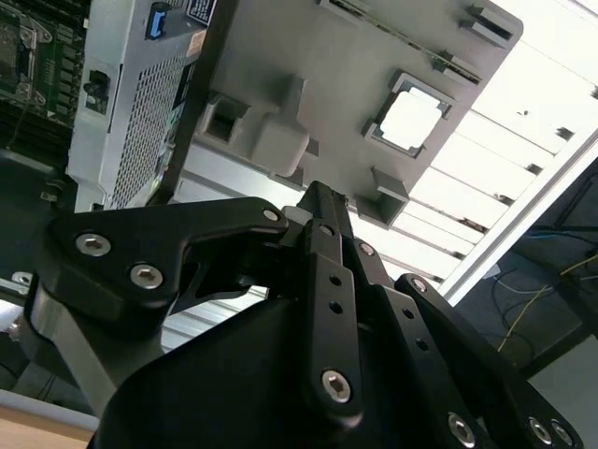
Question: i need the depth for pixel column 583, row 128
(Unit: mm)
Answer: Pixel column 583, row 128 sits about 339 mm away.

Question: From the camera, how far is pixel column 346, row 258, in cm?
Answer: About 12.1 cm from the camera.

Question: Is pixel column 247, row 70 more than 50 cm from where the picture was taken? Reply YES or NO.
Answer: NO

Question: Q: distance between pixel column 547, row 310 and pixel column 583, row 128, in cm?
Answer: Roughly 149.3 cm.

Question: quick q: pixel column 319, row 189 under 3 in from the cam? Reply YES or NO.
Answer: NO

